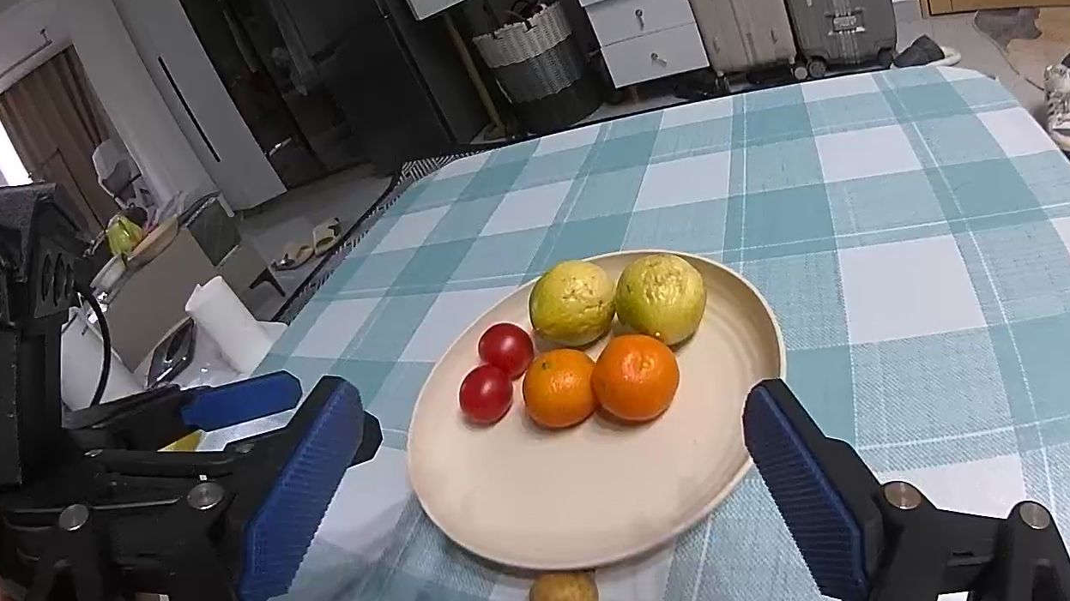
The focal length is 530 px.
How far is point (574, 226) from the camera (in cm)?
42.5
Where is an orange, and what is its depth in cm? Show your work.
Location: (636, 380)
Endpoints: (616, 415), (655, 339)
Size in the image = √((655 - 616)² + (415 - 339)²) = 85 px
Physical size ≈ 3.9 cm
Distance from the camera = focal length · physical size / size in the image = 530 · 3.9 / 85 = 24.3 cm
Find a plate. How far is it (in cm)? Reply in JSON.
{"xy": [597, 492], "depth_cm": 22.1}
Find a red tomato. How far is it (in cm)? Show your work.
Location: (483, 395)
Endpoints: (485, 364), (485, 423)
Size in the image = 423 - 364 = 59 px
Physical size ≈ 3.2 cm
Distance from the camera = focal length · physical size / size in the image = 530 · 3.2 / 59 = 28.7 cm
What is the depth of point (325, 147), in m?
2.511
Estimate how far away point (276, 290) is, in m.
1.714
